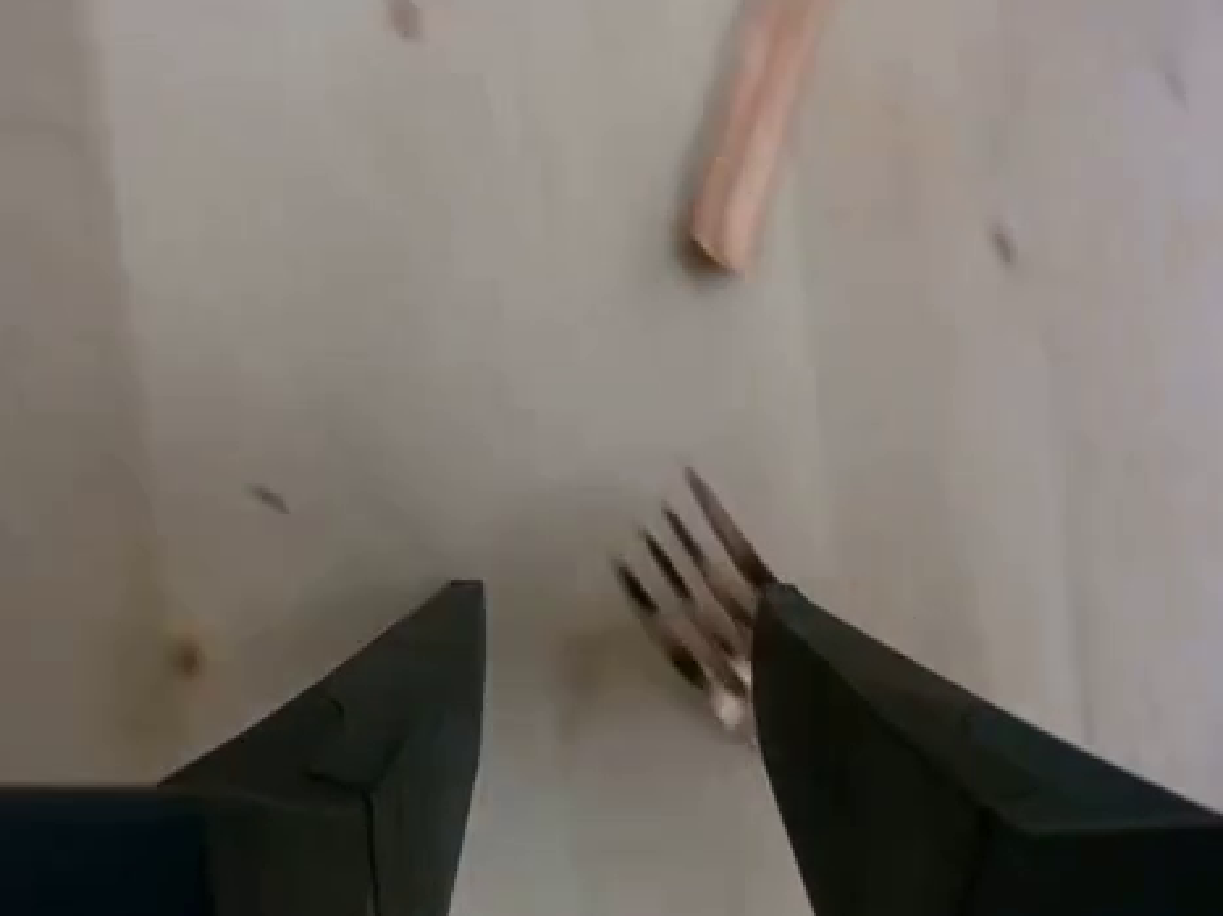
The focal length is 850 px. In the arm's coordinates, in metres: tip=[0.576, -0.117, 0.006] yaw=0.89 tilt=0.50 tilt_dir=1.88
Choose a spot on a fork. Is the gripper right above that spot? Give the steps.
Fork: pixel (688, 599)
Going straight down, the gripper lands at: (605, 607)
Gap right in the picture ~ 0.012 m
Gap up in the picture ~ 0.001 m
Picture right, in the arm's axes = (cos(yaw), sin(yaw)) = (cos(0.89), sin(0.89)) = (0.629, 0.777)
Picture up, in the arm's axes = (-sin(yaw), cos(yaw)) = (-0.777, 0.629)
Move = gap right * picture right + gap up * picture up = 0.012 * (0.629, 0.777) + 0.001 * (-0.777, 0.629) = (0.007, 0.010) m
New position = tip + move = (0.576, -0.117) + (0.007, 0.010) = (0.583, -0.107) m
Length of the move = sqrt(0.007**2 + 0.010**2) = 0.012 m
Lined up (within 0.02 m)? 0.012 < 0.02, so yes
